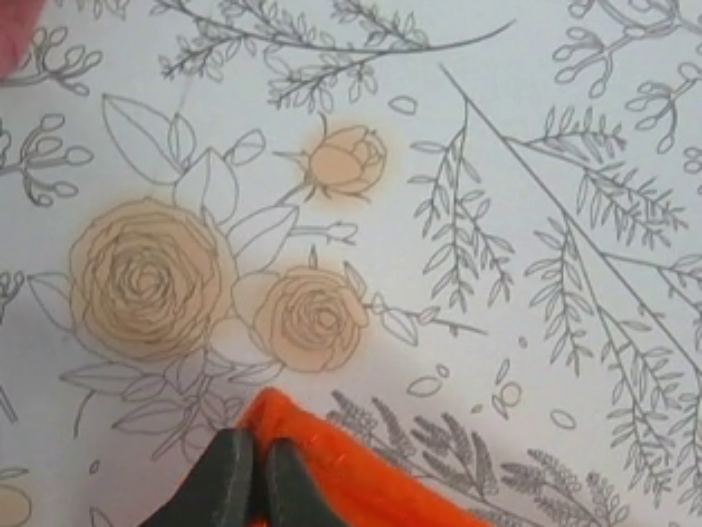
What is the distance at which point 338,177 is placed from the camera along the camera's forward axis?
21.9 centimetres

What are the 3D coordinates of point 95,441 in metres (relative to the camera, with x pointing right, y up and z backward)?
(-0.062, -0.043, -0.206)

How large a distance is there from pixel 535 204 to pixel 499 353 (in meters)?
0.039

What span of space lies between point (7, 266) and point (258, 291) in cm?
6.0

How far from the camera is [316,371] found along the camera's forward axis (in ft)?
0.716

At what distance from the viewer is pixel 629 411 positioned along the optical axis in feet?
0.784

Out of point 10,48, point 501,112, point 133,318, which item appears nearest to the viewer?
point 10,48

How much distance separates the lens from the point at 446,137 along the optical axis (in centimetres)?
22.5

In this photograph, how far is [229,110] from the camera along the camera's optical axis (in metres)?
0.212

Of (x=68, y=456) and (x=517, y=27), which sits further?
(x=517, y=27)

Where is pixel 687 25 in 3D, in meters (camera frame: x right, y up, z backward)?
(0.085, 0.060, -0.240)

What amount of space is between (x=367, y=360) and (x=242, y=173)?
2.20 inches

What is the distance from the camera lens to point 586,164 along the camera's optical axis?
0.234 metres

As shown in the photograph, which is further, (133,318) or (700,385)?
(700,385)

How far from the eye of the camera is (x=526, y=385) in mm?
232

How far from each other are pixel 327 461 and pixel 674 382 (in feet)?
0.323

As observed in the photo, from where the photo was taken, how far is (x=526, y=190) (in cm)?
23.0

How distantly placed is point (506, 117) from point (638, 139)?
0.119ft

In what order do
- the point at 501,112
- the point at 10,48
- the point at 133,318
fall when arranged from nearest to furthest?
the point at 10,48
the point at 133,318
the point at 501,112

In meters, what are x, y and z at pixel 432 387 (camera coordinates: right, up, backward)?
(0.021, -0.032, -0.226)

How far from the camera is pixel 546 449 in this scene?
0.233 m

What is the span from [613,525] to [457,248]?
0.288 ft

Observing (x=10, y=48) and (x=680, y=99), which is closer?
(x=10, y=48)
